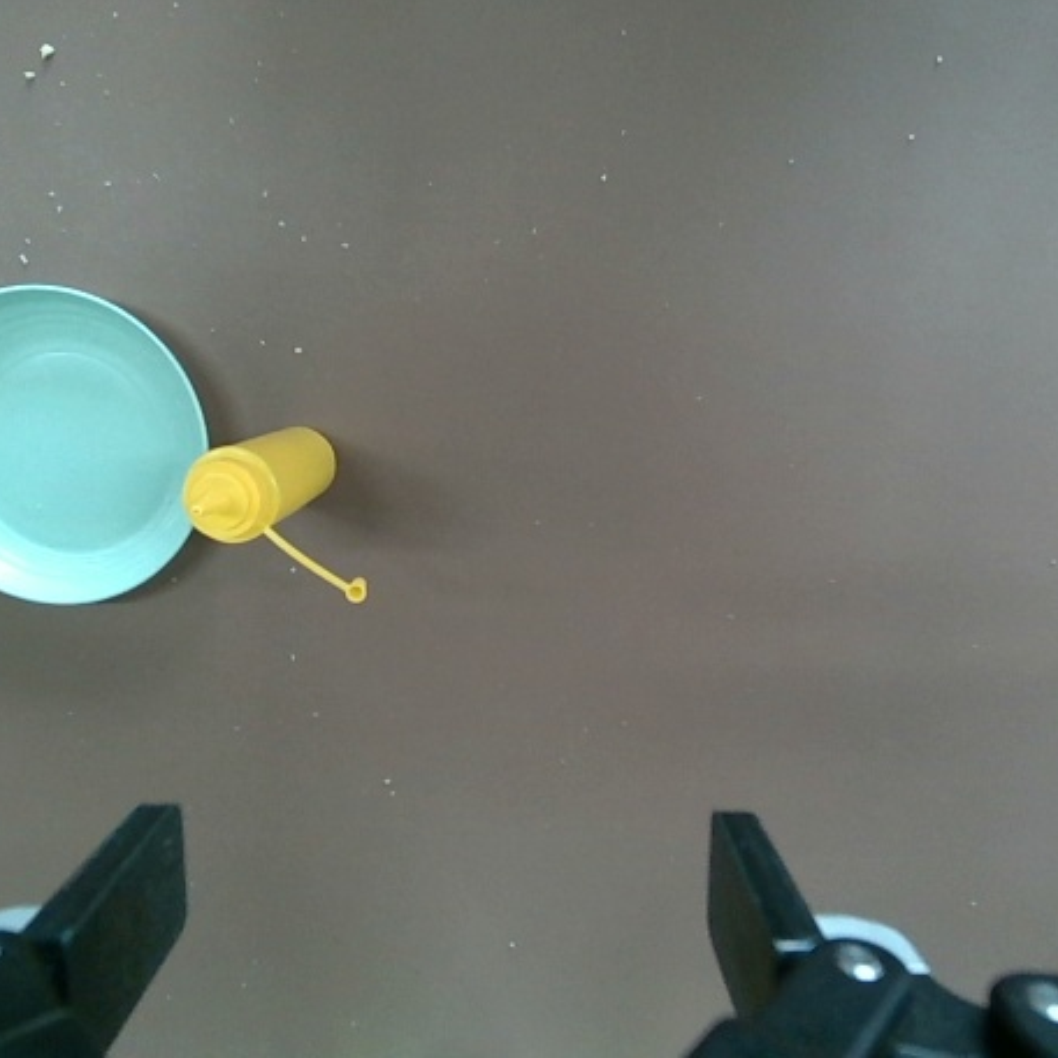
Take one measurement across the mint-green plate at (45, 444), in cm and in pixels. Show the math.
True size: about 19.9 cm
Edges: (15, 598), (76, 291)
Apparent size = sqrt((76 - 15)^2 + (598 - 291)^2) = 313 px
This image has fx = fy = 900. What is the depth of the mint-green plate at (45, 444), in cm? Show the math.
Distance from the camera = focal length * true size / apparent size = 900 * 19.9 / 313 = 57.2 cm
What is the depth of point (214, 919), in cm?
63.7
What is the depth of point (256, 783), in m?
0.62
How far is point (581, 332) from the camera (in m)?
0.56
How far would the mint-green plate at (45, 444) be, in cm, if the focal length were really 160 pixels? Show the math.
Distance from the camera = focal length * true size / apparent size = 160 * 19.9 / 313 = 10.2 cm
